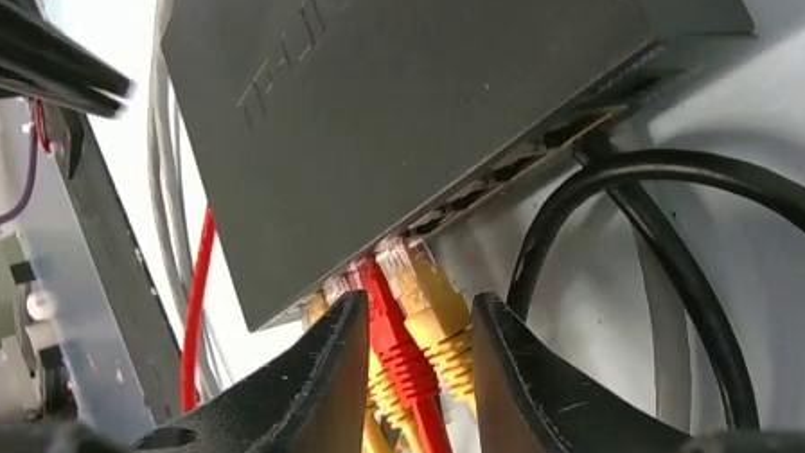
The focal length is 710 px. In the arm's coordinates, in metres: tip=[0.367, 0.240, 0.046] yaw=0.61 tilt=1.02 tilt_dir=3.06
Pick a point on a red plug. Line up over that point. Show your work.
Red plug: at (396, 331)
Where the gripper would land: (424, 305)
Error right in the image ≈ -0.007 m
Error up in the image ≈ -0.008 m
Image right, in the arm's axes = (cos(yaw), sin(yaw)) = (cos(0.61), sin(0.61)) = (0.820, 0.573)
Image up, in the arm's axes = (-sin(yaw), cos(yaw)) = (-0.573, 0.820)
Move = error right × image right + error up × image up = -0.007 × (0.820, 0.573) + (-0.008) × (-0.573, 0.820) = (-0.001, -0.011) m
Target = tip + move = (0.367, 0.240) + (-0.001, -0.011) = (0.366, 0.229) m
Length of the move = √((-0.001)² + (-0.011)²) = 0.011 m
Lined up to begin with (within 0.02 m)? 0.011 < 0.02, so yes
